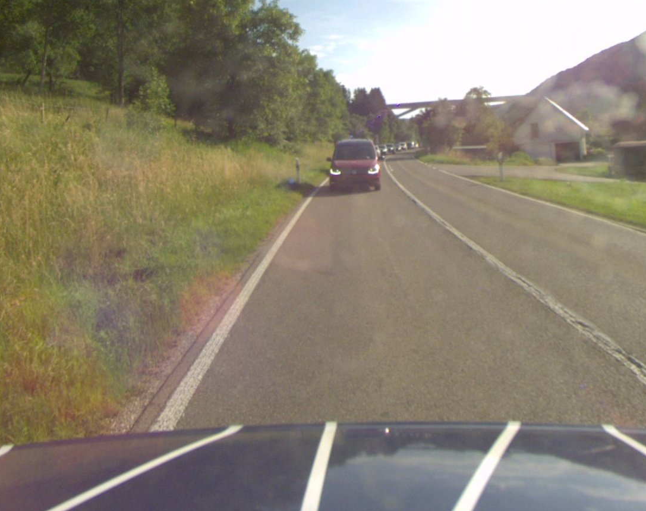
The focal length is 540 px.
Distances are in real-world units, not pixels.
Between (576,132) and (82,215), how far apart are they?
70.6 m

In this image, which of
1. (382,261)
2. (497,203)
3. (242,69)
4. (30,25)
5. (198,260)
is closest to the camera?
(198,260)

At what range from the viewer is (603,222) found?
10666 mm

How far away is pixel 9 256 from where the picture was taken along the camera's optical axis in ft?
19.8

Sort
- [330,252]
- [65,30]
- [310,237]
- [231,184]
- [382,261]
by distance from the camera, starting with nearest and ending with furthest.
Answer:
[382,261] → [330,252] → [310,237] → [231,184] → [65,30]

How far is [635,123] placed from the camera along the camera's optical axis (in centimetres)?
6350

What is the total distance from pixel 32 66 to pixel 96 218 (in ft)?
162

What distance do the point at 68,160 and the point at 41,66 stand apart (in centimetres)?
4380

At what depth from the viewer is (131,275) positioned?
7.02 meters

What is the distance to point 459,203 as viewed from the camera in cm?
1417

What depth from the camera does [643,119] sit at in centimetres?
6177

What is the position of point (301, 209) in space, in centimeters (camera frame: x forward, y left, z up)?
(1455, 56, 126)

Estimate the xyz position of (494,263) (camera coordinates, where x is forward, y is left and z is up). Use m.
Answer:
(7.41, -2.33, -0.09)

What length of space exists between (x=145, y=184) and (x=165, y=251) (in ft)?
8.65

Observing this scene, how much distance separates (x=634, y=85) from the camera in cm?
6636

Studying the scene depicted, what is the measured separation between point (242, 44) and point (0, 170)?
21835 mm

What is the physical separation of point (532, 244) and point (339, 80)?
58.4m

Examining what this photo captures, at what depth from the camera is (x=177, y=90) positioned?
2750 centimetres

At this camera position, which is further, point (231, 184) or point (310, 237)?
point (231, 184)

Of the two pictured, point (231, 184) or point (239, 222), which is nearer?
point (239, 222)

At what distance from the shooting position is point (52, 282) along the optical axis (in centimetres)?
656

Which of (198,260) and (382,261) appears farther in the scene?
(382,261)

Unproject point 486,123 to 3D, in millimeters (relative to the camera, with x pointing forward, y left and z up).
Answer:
(58312, -18307, 14611)
